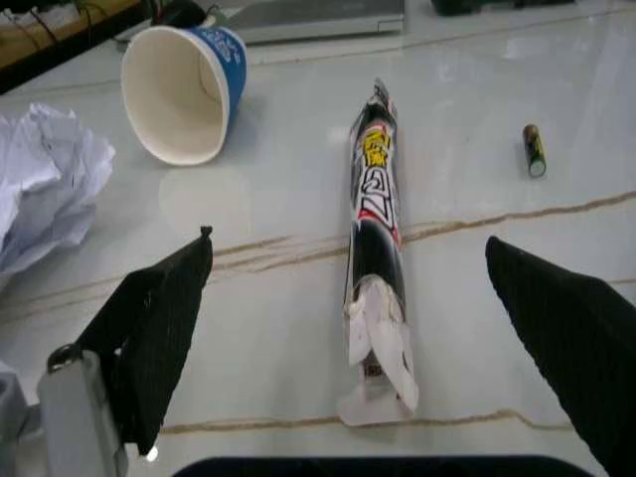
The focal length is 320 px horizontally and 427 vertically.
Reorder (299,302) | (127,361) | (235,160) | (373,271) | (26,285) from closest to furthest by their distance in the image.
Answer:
(127,361)
(373,271)
(299,302)
(26,285)
(235,160)

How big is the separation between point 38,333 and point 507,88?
369mm

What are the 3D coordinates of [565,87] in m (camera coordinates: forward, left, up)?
(0.273, -0.216, 0.098)

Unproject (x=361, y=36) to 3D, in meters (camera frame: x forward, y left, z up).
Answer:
(0.436, -0.063, 0.208)

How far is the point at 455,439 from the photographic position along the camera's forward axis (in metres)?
0.115

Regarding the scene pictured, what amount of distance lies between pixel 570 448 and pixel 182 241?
20.5cm

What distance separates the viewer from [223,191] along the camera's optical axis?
0.236 meters

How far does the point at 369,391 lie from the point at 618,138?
9.11 inches

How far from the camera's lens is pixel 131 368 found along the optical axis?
2.71 inches

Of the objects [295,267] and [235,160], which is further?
[235,160]

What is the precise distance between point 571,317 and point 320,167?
0.181m

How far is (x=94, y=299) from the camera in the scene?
18.3 centimetres

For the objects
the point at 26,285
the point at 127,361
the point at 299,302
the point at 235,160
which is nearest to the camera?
the point at 127,361

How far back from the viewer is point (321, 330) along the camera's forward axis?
151mm

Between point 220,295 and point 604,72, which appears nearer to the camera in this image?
point 220,295

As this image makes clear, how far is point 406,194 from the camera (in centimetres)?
20.8

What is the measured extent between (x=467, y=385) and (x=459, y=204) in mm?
95

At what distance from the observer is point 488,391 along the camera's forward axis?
12.5cm

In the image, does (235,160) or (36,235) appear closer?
(36,235)

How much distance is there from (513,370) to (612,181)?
0.135 meters

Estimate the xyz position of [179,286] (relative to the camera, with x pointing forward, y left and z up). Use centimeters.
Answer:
(9.3, 3.9, -1.0)

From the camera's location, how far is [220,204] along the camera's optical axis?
0.226m

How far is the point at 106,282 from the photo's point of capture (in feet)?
0.624
